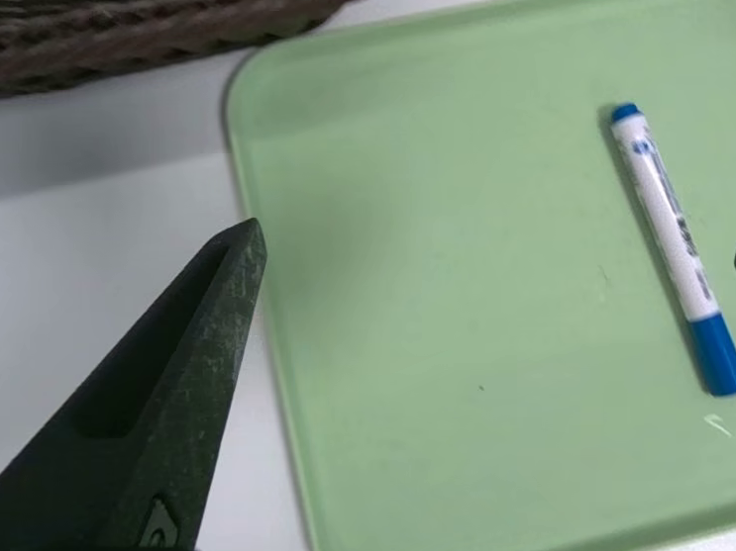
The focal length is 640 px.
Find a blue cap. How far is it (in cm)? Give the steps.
Position in the image: (711, 336)
Edges: (702, 320), (732, 394)
Span in the image = √((732 − 702)² + (394 − 320)²) = 80 px
True span ≈ 3.7 cm
Distance = focal length × true span / span in the image = 640 × 3.7 / 80 = 29.6 cm
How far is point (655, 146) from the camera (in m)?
0.30
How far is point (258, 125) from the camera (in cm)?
31.3
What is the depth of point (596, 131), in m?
0.32
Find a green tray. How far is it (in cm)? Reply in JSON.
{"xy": [517, 447], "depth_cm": 30.1}
